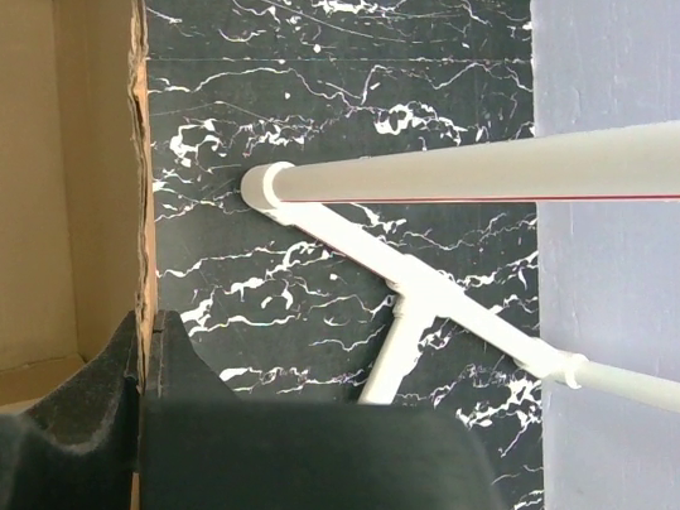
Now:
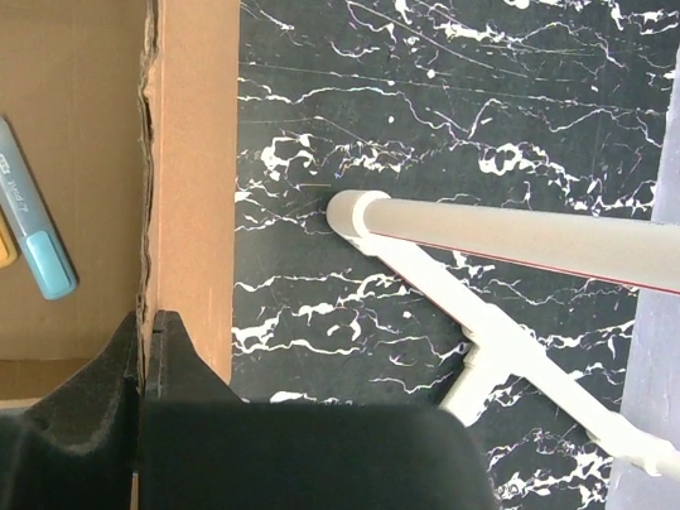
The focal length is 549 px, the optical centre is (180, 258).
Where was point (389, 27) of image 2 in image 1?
[271, 9]
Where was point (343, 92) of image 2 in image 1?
[238, 76]
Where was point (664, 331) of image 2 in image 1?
[563, 256]
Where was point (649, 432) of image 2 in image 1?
[566, 350]
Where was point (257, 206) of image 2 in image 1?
[174, 194]
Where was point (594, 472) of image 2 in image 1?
[527, 396]
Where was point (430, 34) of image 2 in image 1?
[310, 12]
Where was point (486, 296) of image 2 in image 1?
[403, 248]
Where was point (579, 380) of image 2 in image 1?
[499, 313]
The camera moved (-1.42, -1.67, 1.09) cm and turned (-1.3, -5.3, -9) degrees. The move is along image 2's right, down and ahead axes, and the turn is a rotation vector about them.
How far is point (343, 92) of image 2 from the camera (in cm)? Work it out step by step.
Match in image 1: (238, 76)
Lens distortion: small
With the camera's turn undone = (238, 76) rotated by (1.3, 5.3, 9) degrees = (320, 75)
Shift in x = 320 - 343 = -23 px
Pixels from centre = 320 - 180 = 140 px
Depth = (focal length · move right - pixels from centre · move ahead) / shift = (549 · (-1.42) - 140 · 1.09) / (-23) = (-779.58 - 152.6) / (-23) = -932.18 / (-23) = 40.5 cm
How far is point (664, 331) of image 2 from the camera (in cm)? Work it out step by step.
Match in image 1: (563, 256)
Lens distortion: too large to triangulate
Depth ≈ 49.9 cm
